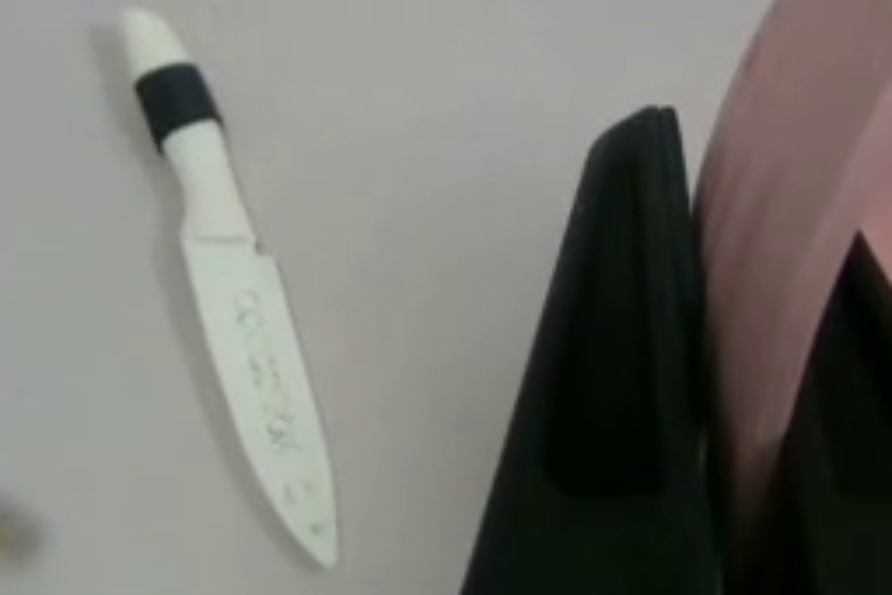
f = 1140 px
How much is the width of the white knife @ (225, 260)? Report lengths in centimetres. 2.6 cm
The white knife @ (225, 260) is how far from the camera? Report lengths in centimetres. 36.5 cm
